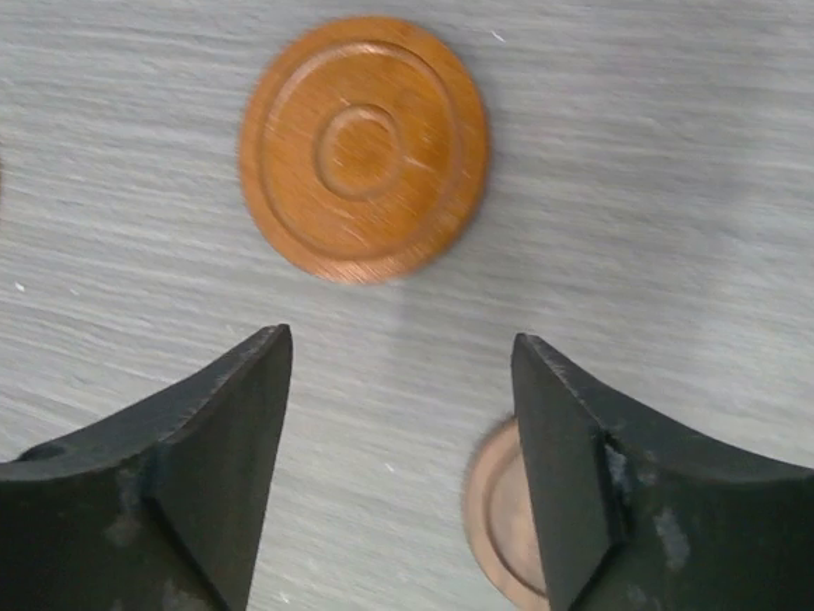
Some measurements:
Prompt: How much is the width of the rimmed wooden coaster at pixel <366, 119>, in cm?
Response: Something like 10.8 cm.

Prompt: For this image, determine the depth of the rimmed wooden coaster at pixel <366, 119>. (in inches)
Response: Estimated at 9.8 in.

